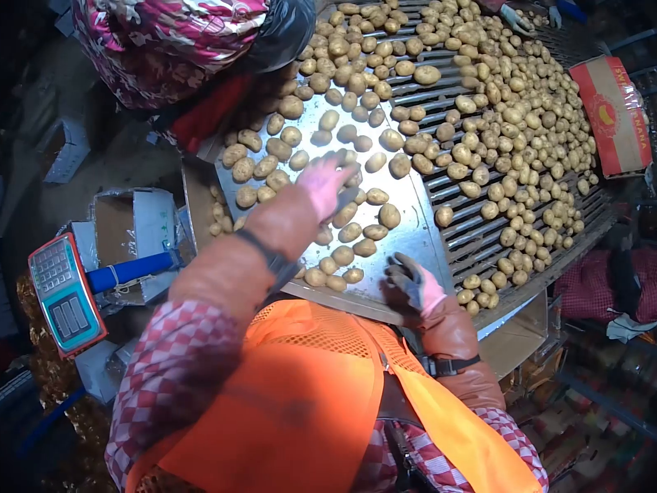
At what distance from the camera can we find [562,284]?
0.753m

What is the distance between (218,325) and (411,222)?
0.456m

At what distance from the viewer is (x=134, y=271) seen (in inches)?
23.02

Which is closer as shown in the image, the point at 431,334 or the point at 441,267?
the point at 431,334

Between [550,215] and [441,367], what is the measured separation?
0.564 m

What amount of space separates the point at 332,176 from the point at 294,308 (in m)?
0.263

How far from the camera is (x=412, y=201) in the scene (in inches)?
21.62

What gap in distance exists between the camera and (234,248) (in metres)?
0.328

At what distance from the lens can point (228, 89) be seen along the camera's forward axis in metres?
0.386

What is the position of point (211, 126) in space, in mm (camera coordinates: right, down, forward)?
(-233, -236, 422)

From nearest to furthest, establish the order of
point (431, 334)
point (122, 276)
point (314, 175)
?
1. point (431, 334)
2. point (314, 175)
3. point (122, 276)

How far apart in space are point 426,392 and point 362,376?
8.0 centimetres

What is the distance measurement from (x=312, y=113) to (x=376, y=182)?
218 mm

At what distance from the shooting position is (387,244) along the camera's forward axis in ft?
1.832

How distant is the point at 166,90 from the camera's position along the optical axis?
0.267 meters

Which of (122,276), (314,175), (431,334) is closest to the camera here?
(431,334)

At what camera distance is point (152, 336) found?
0.657ft

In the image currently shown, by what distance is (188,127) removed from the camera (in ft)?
1.338

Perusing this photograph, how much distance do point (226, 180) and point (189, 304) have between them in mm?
359

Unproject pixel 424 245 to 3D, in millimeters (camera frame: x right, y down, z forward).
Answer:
(224, -1, 562)

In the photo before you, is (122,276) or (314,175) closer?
(314,175)

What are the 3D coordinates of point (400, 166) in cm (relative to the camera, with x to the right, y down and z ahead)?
(15.1, -16.8, 50.0)

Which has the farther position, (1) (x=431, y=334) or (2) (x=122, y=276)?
(2) (x=122, y=276)
